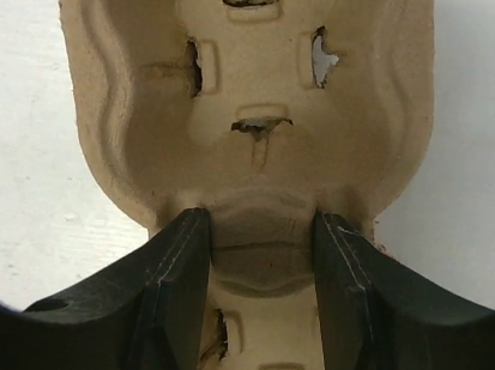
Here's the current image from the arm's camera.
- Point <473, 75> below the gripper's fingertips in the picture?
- No.
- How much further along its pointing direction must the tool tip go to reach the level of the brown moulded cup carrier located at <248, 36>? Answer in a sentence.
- Only counting the approach direction, the brown moulded cup carrier located at <248, 36> is forward of the fingertip plane by 2.2 inches.
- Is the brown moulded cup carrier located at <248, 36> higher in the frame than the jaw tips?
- Yes.
